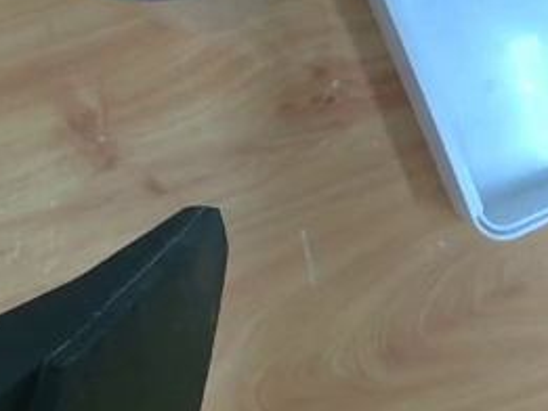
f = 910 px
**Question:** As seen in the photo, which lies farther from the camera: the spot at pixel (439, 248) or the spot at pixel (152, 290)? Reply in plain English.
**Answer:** Between the spot at pixel (439, 248) and the spot at pixel (152, 290), the one lying at greater depth is the spot at pixel (439, 248).

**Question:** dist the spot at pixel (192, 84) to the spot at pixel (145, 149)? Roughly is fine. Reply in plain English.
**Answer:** The distance of the spot at pixel (192, 84) from the spot at pixel (145, 149) is about 3 centimetres.

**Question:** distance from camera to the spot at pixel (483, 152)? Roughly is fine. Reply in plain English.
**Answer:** The spot at pixel (483, 152) has a depth from the camera of 36 centimetres.

